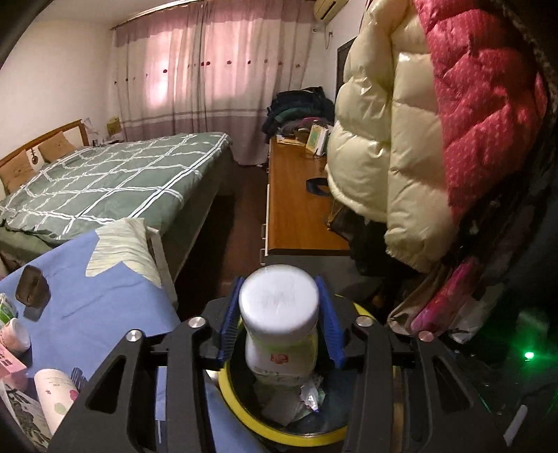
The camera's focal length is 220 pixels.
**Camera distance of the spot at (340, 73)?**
1174 millimetres

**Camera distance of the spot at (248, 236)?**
1761 millimetres

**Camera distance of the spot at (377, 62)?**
198 millimetres

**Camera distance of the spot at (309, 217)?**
737 millimetres

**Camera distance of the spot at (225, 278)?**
1378 millimetres

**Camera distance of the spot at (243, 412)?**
166 millimetres

